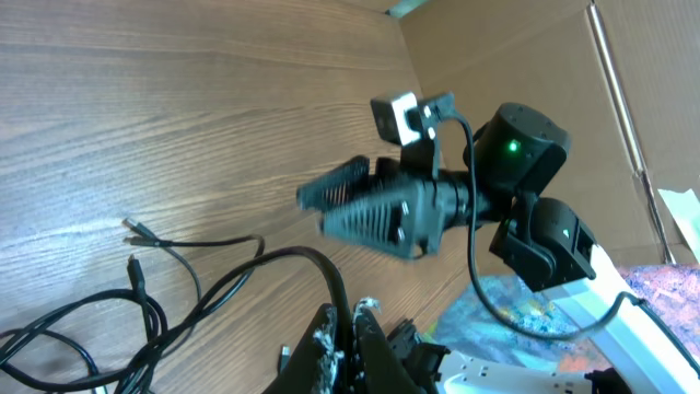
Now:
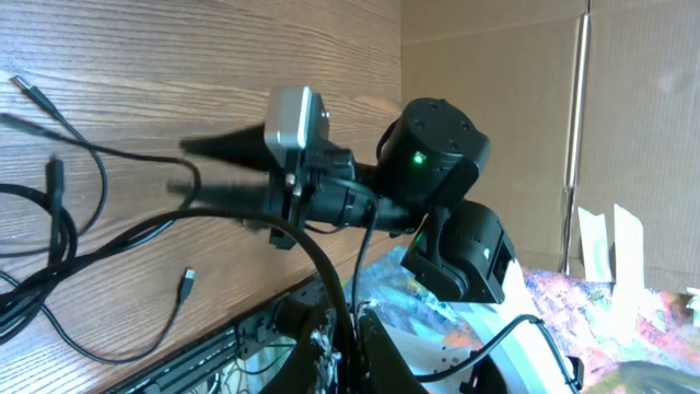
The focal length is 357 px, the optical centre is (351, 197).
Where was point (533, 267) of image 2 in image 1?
[631, 265]
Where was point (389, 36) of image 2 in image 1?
[408, 84]
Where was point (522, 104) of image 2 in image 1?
[556, 105]
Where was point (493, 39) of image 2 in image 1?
[507, 56]
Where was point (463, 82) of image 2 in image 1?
[490, 103]
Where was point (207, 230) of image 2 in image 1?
[291, 307]
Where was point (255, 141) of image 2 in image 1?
moved
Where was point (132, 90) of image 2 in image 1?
[206, 203]
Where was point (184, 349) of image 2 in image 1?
out of view
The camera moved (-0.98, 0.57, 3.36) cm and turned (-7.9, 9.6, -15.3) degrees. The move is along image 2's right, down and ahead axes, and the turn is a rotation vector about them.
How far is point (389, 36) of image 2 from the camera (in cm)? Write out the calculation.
Match in image 1: (408, 84)
Lens distortion: small
With the camera's turn undone = (408, 84) rotated by (7.9, -9.6, 15.3) degrees = (385, 43)
Parallax in y = 43 - 36 = 7 px, too small to triangulate
Depth by eye ~ 94.4 cm
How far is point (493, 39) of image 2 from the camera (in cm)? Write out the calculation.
Match in image 1: (507, 56)
Lens distortion: small
With the camera's turn undone = (507, 56) rotated by (7.9, -9.6, 15.3) degrees = (484, 47)
Parallax in x = 484 - 493 = -9 px, too small to triangulate
Depth by eye ~ 87.6 cm
